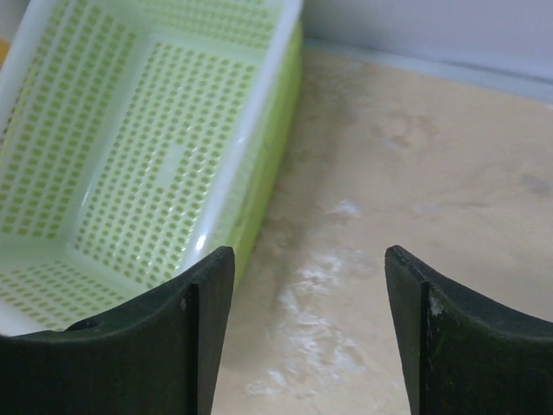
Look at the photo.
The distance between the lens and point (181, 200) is 40.8cm.
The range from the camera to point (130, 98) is 45.1cm.
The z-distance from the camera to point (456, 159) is 31.3cm.
